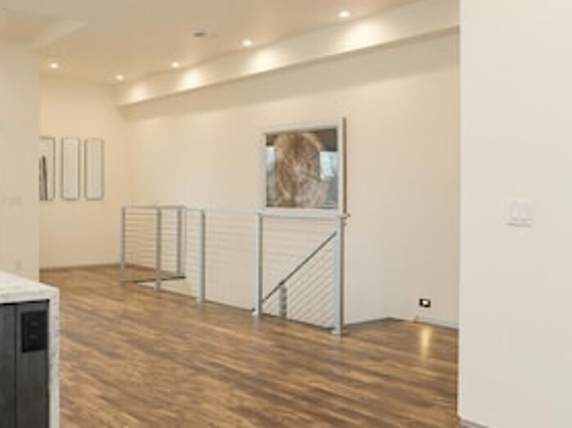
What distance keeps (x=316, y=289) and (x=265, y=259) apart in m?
1.12

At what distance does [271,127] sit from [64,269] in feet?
14.5

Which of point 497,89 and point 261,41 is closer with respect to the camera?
point 497,89

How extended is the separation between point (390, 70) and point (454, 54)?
789 millimetres

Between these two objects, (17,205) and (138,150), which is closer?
(17,205)

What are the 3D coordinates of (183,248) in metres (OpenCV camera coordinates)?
(-1.64, 0.54, 9.76)

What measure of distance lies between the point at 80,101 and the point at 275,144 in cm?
410

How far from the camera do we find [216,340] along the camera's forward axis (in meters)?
5.52

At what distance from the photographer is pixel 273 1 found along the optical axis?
20.5ft

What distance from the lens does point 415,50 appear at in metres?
6.83

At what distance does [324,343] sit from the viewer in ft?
18.3

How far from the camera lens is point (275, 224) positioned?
8634 millimetres

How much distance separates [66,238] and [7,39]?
148 inches

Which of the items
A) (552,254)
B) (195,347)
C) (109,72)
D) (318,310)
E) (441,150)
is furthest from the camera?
(109,72)

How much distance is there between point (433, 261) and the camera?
263 inches

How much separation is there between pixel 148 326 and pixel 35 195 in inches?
119

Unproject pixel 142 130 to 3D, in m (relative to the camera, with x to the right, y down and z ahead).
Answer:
(-2.56, -1.48, 10.89)

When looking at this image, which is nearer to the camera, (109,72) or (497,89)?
(497,89)

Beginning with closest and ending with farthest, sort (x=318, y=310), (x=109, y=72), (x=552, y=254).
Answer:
(x=552, y=254) < (x=318, y=310) < (x=109, y=72)

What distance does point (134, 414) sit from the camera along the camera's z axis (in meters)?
3.63

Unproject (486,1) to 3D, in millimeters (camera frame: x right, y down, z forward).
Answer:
(1035, -1127, 3504)

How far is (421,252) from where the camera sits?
678 cm

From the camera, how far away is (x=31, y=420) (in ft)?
6.57
